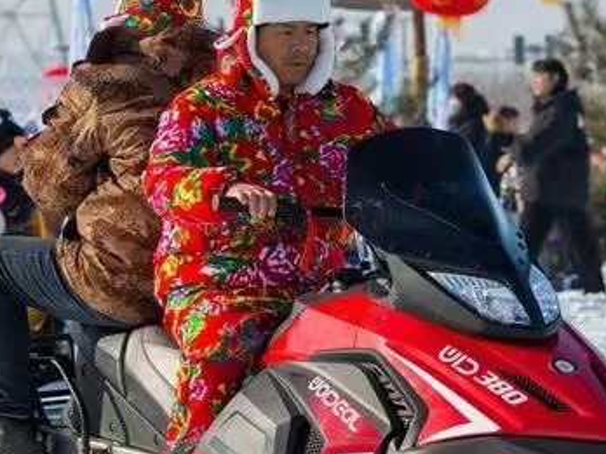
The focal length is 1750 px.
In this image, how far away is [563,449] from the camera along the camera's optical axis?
12.1 feet

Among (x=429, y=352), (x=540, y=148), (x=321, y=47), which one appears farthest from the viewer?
(x=540, y=148)

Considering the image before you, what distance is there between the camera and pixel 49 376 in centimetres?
543

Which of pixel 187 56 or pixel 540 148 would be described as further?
pixel 540 148

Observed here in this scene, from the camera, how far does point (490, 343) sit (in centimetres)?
387

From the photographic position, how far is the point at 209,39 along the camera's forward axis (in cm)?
518

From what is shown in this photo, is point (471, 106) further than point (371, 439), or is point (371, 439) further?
point (471, 106)

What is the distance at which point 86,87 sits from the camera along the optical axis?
4.96m

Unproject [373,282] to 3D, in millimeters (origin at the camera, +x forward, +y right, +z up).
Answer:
(4120, 166, -131)

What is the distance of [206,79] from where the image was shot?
470 cm

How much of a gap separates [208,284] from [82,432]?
2.71ft

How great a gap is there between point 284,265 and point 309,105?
436mm

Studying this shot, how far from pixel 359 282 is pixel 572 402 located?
0.66m

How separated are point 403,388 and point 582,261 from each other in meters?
9.91

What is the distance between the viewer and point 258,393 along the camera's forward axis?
4239mm

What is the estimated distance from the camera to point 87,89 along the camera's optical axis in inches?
195

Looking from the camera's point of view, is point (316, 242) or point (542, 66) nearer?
point (316, 242)

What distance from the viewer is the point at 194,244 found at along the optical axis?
452cm

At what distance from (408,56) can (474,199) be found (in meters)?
24.4

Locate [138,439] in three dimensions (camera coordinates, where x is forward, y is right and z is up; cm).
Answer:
(488, -46, -59)

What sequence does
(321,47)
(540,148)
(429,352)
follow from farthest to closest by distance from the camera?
(540,148)
(321,47)
(429,352)

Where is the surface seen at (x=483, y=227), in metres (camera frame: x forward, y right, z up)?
(4.02, 0.41, 0.00)

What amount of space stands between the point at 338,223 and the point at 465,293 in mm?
711
